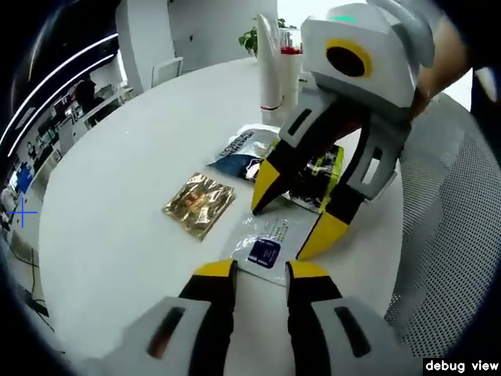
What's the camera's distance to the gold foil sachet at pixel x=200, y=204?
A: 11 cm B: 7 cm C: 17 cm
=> C
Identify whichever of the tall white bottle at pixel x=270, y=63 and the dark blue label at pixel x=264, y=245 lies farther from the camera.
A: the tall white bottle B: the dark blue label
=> A
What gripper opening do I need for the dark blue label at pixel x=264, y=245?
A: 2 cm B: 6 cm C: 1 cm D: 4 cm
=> A
